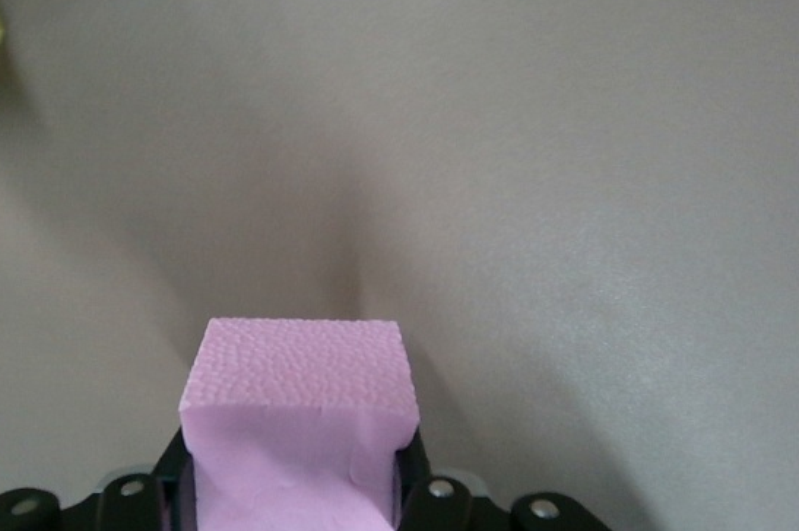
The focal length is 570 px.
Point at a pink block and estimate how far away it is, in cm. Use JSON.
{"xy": [297, 409], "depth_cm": 12.7}
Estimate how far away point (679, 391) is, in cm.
21.6
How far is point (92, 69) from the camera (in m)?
0.211
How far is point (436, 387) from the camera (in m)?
0.226
